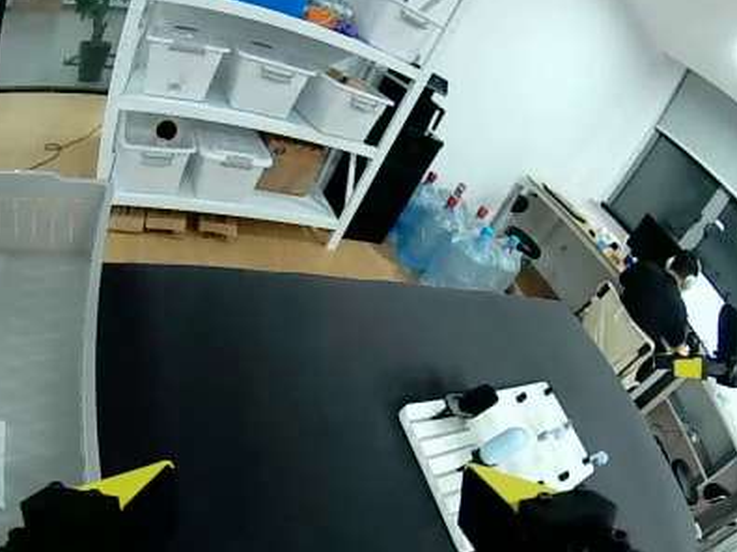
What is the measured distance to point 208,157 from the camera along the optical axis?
1.395 m

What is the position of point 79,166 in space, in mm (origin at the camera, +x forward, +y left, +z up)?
(1567, 1446, 621)

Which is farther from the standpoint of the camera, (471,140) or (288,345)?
(471,140)

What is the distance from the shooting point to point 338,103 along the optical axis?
142.9cm

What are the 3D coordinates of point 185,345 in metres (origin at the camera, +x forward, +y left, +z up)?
(0.302, 0.154, -0.057)

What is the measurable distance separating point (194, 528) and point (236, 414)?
0.325 feet

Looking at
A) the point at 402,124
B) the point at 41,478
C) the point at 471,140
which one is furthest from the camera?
the point at 471,140

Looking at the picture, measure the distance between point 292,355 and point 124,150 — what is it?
1.325m

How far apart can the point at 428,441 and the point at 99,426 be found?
0.284 meters

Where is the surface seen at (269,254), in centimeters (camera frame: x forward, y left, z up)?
(172.7, 44.0, 10.1)

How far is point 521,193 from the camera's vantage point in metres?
2.772

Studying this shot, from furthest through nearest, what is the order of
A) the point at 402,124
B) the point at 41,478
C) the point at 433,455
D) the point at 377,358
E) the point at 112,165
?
the point at 402,124
the point at 112,165
the point at 377,358
the point at 433,455
the point at 41,478

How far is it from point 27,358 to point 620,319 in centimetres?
203.6

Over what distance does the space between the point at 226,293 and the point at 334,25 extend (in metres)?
1.410

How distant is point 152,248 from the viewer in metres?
1.411

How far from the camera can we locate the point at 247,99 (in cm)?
132.6

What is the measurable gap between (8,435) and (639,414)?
3.319 feet

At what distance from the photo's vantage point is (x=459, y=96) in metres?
2.114

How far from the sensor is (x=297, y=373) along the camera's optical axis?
0.341m

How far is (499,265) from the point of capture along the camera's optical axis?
1.944 m

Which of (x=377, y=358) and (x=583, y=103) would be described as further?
(x=583, y=103)

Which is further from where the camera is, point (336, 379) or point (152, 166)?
point (152, 166)

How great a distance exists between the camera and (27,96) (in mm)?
1859
